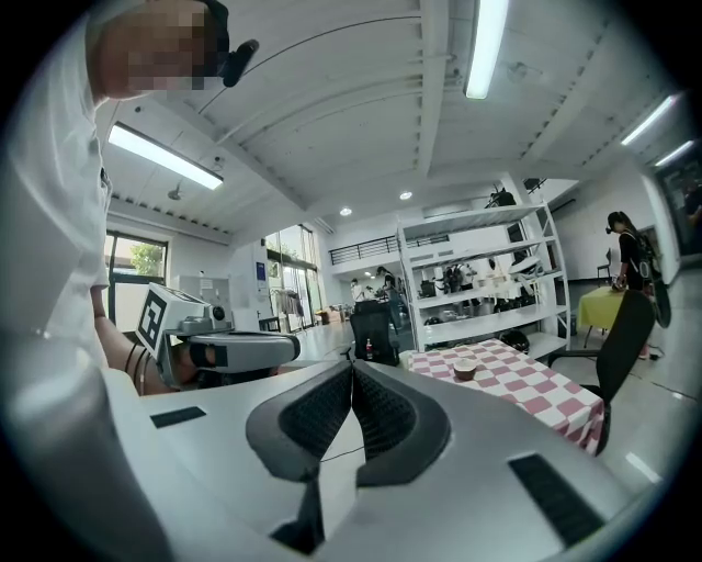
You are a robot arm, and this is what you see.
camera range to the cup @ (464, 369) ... 57 centimeters
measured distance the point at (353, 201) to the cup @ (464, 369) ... 245 centimeters
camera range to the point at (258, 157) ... 148 centimeters
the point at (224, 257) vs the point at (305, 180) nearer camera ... the point at (305, 180)
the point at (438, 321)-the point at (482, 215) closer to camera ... the point at (482, 215)
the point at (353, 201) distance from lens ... 239 centimeters
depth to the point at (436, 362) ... 81 centimeters
